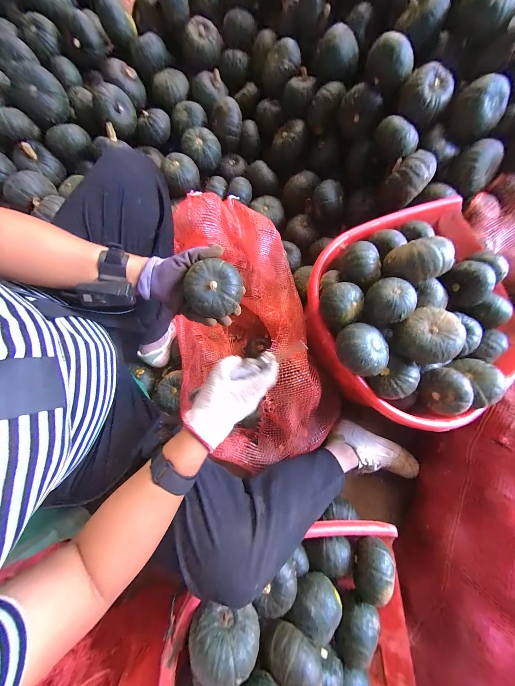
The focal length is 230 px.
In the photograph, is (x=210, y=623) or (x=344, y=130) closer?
(x=210, y=623)

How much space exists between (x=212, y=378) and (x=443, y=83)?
0.777 meters

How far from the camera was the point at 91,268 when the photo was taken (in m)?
0.339

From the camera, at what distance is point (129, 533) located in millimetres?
290

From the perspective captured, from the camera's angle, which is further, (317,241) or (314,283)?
(317,241)

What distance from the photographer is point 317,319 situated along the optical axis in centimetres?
47.3

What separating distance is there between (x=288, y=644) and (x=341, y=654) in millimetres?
143

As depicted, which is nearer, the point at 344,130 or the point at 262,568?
the point at 262,568

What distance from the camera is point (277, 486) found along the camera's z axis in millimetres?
413

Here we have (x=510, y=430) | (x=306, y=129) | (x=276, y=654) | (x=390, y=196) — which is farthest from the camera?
(x=306, y=129)

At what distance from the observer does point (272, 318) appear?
57.7cm

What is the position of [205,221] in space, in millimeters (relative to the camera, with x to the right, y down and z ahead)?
(-126, -296, 570)

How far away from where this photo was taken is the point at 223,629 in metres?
0.340

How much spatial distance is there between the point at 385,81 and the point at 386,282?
1.671 ft

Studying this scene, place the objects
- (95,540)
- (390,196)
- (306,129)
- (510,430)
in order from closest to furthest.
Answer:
(95,540) < (510,430) < (390,196) < (306,129)

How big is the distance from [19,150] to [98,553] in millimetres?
917

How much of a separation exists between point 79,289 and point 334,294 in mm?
398

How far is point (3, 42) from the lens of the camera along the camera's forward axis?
0.577m

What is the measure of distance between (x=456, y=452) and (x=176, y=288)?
2.113ft

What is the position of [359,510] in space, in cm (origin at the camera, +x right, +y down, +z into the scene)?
(24.7, 40.6, 56.5)

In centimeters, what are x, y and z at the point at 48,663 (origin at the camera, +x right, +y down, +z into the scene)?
(-19.5, 30.0, 21.8)

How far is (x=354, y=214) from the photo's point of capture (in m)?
0.625

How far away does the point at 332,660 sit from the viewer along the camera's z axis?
0.399m
